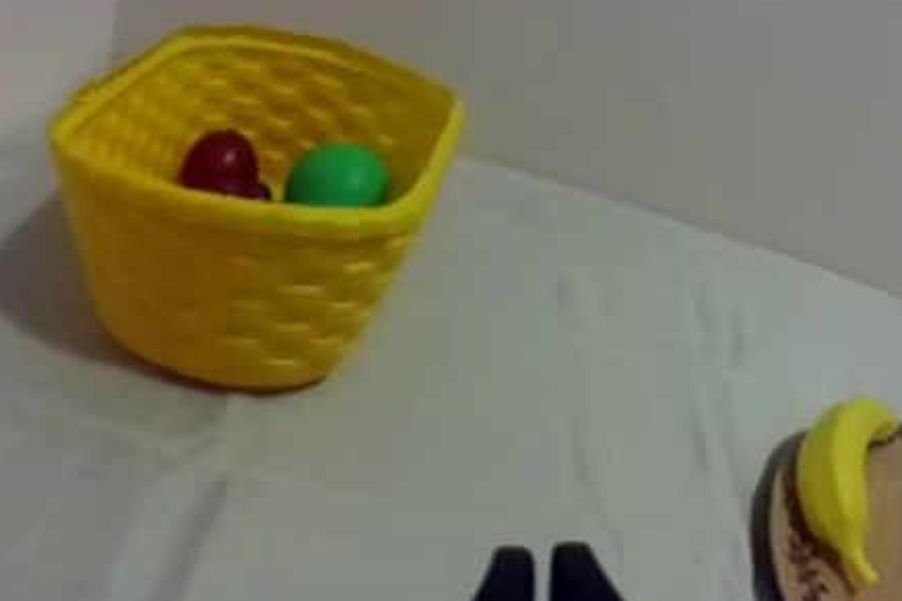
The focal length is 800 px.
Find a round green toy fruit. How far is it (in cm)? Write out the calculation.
Position in the image: (339, 174)
Edges: (287, 175), (387, 175)
Size in the image = 387 - 287 = 100 px
Real size ≈ 5.4 cm
Depth = focal length * real size / size in the image = 800 * 5.4 / 100 = 43.2 cm
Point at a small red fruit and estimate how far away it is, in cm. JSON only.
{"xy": [221, 162], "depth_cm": 40.8}
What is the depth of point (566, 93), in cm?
60.0
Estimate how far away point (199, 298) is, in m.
0.311
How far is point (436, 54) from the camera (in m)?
0.589
